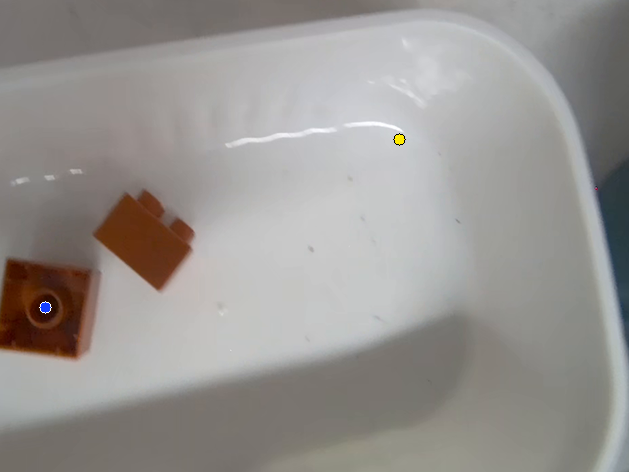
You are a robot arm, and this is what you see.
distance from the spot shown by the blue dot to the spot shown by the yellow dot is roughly 16.3 centimetres
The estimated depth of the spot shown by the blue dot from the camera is 15.7 centimetres.
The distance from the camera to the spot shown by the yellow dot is 21.8 centimetres.
